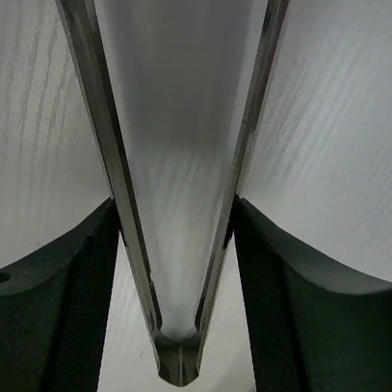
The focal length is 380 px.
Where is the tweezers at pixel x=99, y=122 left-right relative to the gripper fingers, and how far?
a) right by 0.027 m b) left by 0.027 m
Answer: b
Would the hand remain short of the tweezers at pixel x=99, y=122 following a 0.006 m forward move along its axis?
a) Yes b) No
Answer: a
